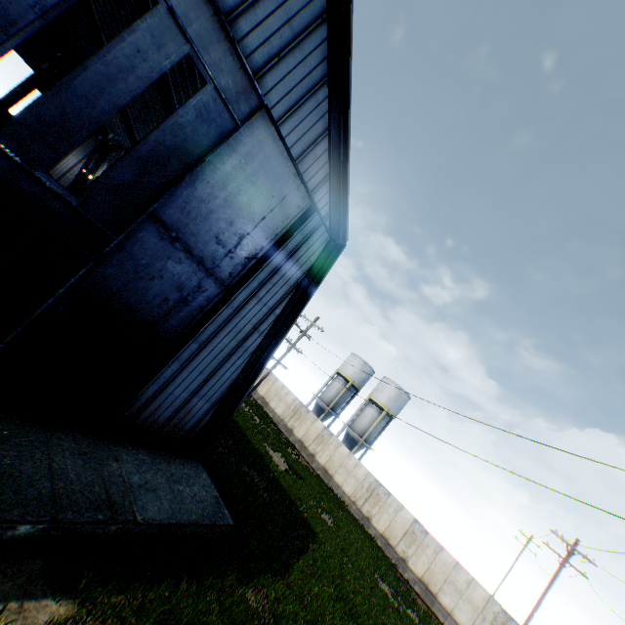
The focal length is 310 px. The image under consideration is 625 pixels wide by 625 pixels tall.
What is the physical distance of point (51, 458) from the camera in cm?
779

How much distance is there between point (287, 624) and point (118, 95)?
15.2 metres

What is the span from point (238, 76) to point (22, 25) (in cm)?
421

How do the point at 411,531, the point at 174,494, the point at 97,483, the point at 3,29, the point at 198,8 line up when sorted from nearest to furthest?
the point at 3,29 → the point at 198,8 → the point at 97,483 → the point at 174,494 → the point at 411,531

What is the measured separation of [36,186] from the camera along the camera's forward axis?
6.54 metres

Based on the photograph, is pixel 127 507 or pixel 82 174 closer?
pixel 127 507

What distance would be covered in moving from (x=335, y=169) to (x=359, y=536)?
23921mm

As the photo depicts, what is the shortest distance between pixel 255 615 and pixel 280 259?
11.2m

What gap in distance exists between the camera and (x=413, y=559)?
2388 cm

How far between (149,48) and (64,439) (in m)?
9.97

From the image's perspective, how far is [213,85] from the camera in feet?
25.5

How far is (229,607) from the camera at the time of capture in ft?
29.1

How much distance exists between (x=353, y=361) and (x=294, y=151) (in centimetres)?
3369

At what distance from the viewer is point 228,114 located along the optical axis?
8273 millimetres

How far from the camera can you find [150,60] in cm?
681

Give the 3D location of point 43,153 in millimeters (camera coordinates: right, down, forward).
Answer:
(-5502, -3245, 6391)

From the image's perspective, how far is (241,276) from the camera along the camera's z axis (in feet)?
35.6

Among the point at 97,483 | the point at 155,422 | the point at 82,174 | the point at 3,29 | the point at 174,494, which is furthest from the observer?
the point at 82,174

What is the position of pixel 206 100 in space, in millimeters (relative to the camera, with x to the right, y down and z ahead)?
(-2649, -5310, 7812)

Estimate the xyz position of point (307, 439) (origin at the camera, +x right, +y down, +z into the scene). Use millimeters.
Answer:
(-553, 13114, 32156)

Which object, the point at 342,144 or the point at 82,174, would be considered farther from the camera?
the point at 82,174

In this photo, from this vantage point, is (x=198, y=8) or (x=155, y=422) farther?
(x=155, y=422)

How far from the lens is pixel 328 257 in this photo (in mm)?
13289
